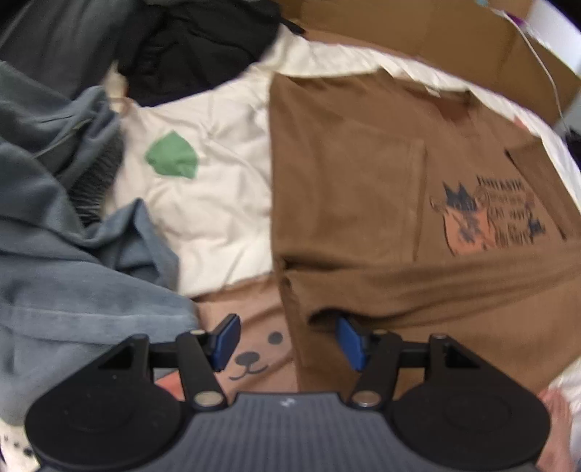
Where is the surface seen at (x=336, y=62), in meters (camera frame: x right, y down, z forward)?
(0.083, -0.323, 0.358)

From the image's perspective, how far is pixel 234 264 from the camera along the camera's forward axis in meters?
0.213

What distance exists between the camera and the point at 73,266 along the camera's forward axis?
150 mm

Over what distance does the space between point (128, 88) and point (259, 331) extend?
38.6 centimetres

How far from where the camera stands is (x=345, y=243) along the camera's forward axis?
221 mm

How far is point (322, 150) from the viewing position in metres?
0.259

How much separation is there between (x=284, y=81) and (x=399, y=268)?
24.1cm

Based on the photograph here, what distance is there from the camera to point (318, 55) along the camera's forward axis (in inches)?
14.14

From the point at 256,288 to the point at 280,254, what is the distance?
0.106 ft

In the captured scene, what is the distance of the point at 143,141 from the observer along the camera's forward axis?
25.1cm

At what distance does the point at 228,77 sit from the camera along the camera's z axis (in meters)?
0.293

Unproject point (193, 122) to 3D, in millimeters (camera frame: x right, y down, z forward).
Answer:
(-102, -147, 256)

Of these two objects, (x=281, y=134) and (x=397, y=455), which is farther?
(x=281, y=134)

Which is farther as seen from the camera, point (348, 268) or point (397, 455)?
point (348, 268)

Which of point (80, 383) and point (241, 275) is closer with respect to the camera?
point (80, 383)

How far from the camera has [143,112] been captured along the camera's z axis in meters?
0.271

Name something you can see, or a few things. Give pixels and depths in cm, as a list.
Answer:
- brown T-shirt (399, 189): 24.8 cm

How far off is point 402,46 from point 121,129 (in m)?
0.618
